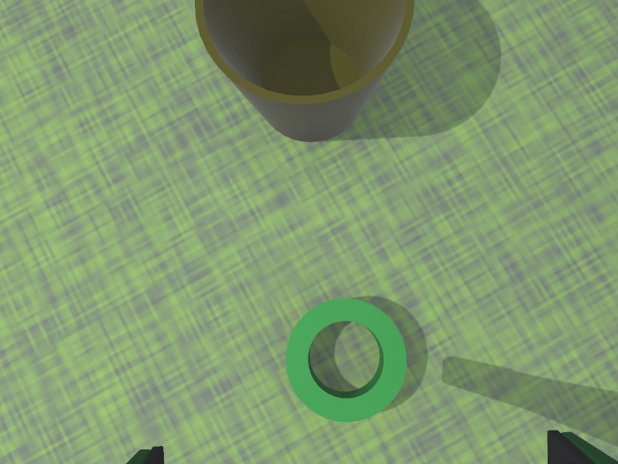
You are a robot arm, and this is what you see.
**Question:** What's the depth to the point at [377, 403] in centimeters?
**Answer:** 22.7

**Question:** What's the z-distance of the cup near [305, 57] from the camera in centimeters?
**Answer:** 26.6

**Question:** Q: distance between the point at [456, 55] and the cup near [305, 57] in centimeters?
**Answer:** 7.4

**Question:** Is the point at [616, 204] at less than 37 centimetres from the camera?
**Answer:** yes

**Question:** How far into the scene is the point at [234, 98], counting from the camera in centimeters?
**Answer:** 26.8

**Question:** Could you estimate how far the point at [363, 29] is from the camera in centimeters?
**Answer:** 23.8

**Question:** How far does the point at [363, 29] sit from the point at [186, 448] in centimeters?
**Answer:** 20.2

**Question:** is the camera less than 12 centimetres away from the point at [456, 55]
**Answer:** no

